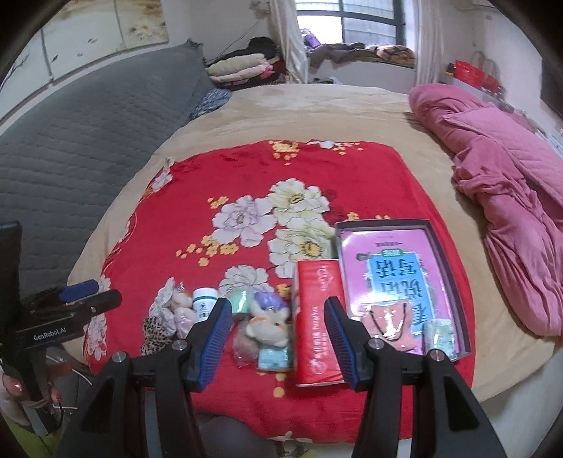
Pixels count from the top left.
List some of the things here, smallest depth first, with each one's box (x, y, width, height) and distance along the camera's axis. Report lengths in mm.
red tissue pack: [292, 260, 54, 126], 231 mm
plush toy: [246, 292, 44, 55], 302 mm
plush toy: [148, 277, 50, 61], 324 mm
white plastic bottle: [193, 287, 26, 35], 347 mm
purple book: [337, 220, 129, 135], 385 mm
folded clothes: [210, 63, 63, 20], 1354 mm

